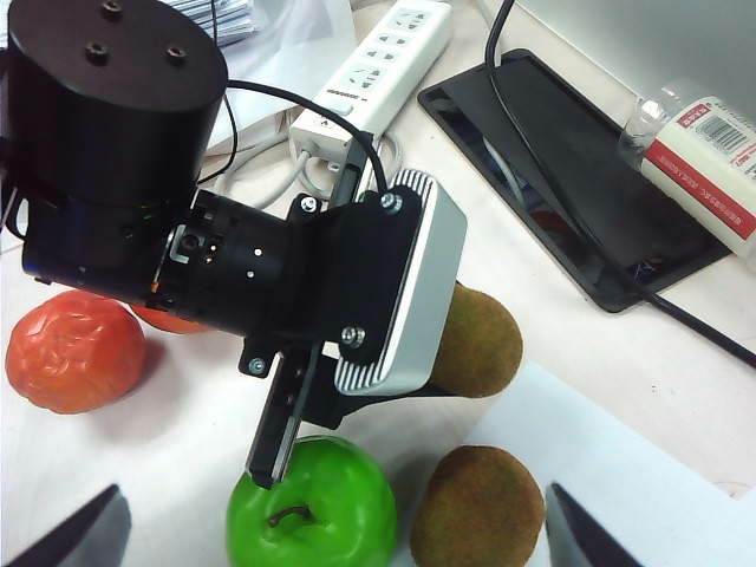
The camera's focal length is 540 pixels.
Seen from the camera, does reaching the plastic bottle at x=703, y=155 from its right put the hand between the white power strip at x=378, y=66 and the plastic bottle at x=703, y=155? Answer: No
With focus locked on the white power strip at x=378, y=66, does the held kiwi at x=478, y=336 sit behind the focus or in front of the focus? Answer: In front of the focus
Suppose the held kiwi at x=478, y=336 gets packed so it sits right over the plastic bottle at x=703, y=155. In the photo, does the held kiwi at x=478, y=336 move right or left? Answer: Right
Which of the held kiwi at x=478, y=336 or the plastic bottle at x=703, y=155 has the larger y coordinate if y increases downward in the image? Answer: The held kiwi
